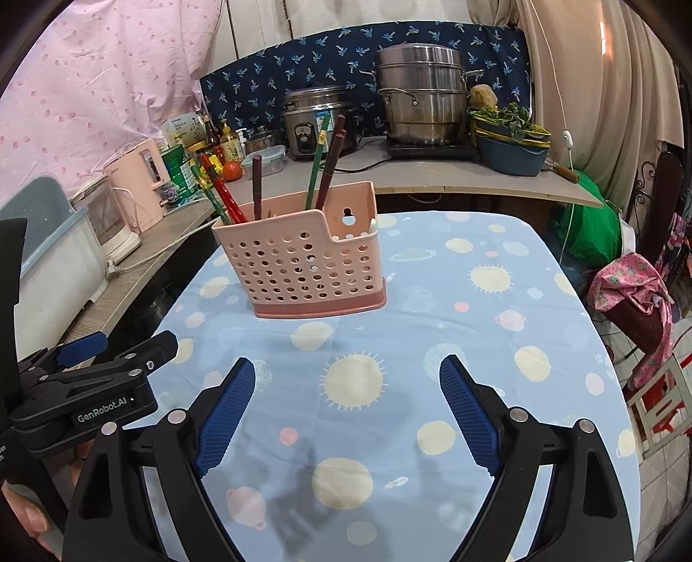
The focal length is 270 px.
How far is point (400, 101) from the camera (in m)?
0.609
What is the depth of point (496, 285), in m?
0.333
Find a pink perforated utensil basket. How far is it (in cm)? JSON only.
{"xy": [292, 268], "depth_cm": 30.3}
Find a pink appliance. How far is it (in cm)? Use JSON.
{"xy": [138, 170], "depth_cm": 51.7}
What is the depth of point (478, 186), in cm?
53.8
